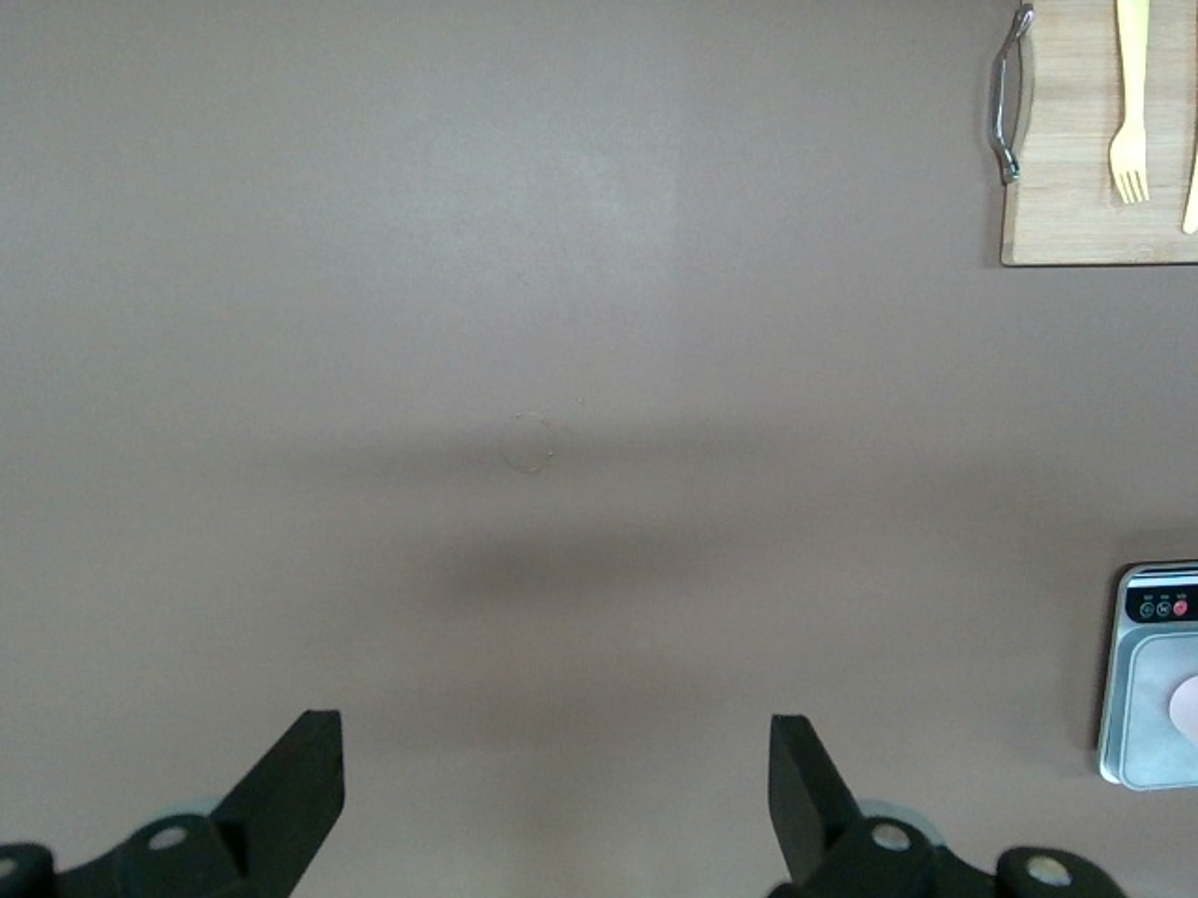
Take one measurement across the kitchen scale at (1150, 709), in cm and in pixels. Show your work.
Real size ≈ 19.7 cm
Edges: (1148, 565), (1148, 788)
Size in pixels = 788 − 565 = 223 px
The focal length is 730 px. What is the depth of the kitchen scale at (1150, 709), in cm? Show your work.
Distance from the camera = focal length × real size ÷ size in pixels = 730 × 19.7 ÷ 223 = 64.5 cm
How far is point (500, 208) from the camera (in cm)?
51.6
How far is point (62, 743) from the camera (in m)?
0.579
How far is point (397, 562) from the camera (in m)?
0.567
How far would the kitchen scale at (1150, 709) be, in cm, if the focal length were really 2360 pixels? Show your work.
Distance from the camera = focal length × real size ÷ size in pixels = 2360 × 19.7 ÷ 223 = 208.5 cm
